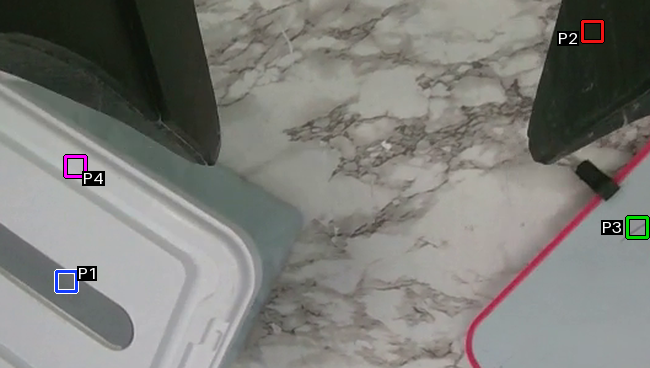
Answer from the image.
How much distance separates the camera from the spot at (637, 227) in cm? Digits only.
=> 33.0
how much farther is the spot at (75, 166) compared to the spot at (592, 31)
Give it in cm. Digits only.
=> 24.5
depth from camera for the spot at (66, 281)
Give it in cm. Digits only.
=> 37.4
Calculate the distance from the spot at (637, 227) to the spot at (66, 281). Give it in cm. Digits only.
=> 38.6
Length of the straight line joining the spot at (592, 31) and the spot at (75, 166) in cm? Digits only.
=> 32.9
